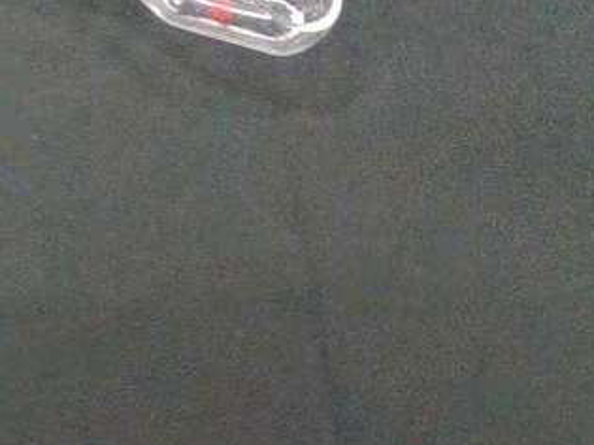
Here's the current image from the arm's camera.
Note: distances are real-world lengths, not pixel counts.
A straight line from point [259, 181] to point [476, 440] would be 3.5 inches long.
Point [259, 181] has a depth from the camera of 12.6 inches.
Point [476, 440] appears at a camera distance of 11.8 inches.
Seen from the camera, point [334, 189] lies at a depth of 12.7 inches.
